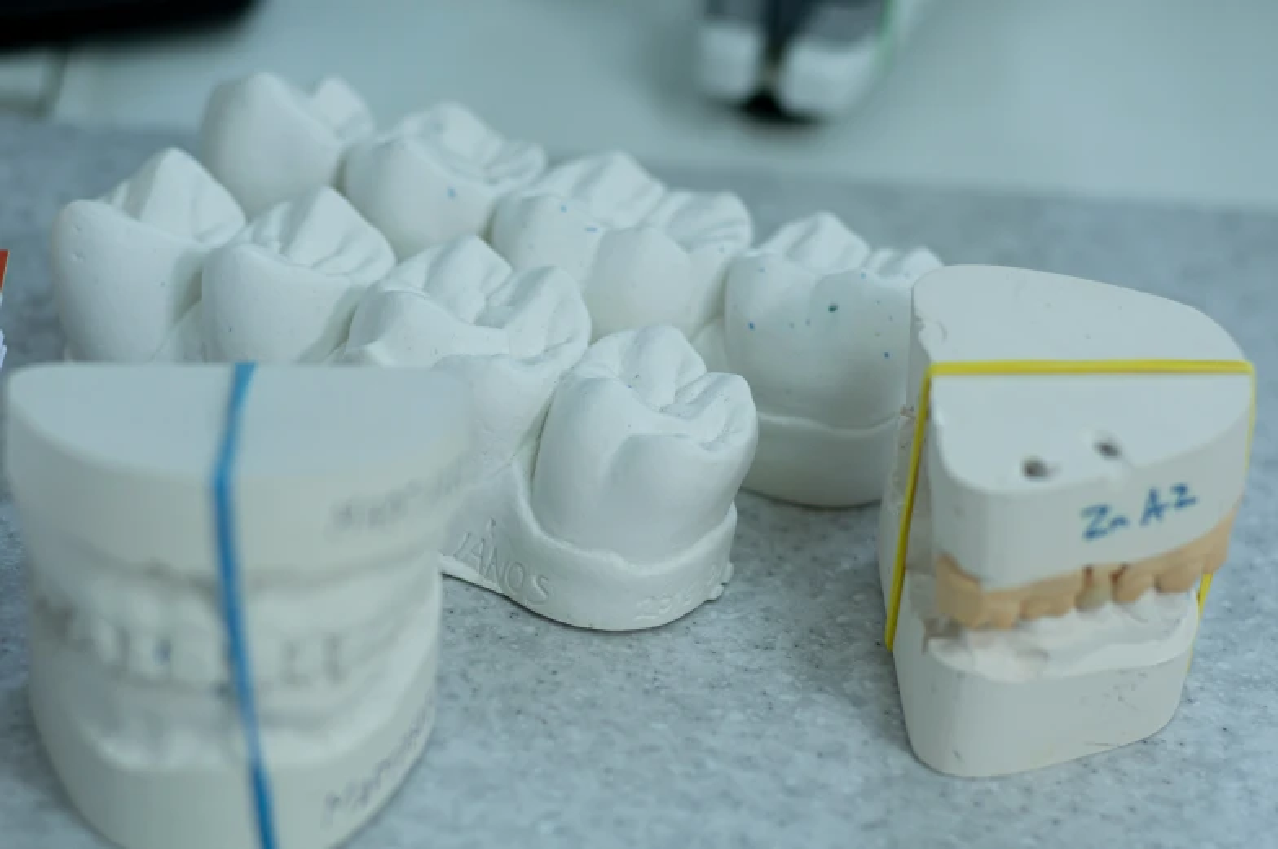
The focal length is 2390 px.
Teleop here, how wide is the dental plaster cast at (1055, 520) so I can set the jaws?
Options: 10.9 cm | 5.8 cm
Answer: 5.8 cm
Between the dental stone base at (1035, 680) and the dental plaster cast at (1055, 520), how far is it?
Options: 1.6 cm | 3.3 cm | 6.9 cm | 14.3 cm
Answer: 3.3 cm
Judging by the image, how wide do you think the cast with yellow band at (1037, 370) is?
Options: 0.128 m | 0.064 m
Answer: 0.064 m
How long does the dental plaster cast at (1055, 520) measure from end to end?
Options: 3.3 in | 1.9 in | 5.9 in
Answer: 3.3 in
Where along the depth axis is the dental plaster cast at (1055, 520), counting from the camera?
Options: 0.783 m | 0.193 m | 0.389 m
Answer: 0.389 m
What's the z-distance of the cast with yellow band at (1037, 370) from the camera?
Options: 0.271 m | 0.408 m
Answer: 0.408 m
